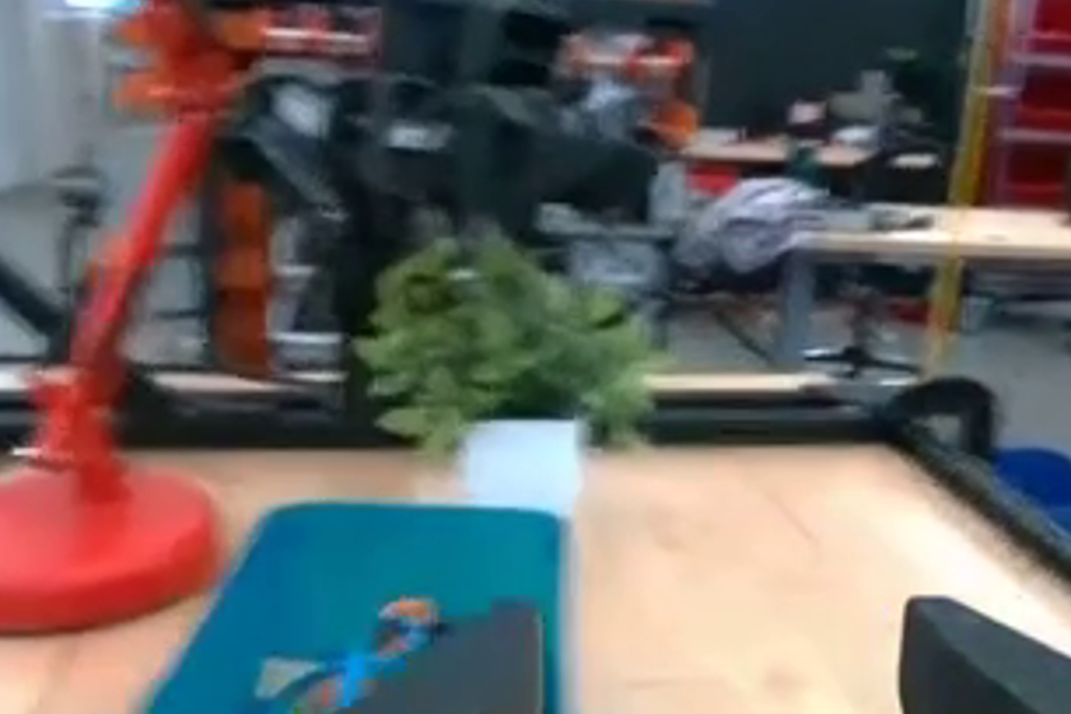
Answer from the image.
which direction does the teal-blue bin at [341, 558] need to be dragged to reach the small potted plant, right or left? right
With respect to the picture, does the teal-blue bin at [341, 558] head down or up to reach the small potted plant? up
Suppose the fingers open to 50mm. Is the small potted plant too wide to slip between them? yep
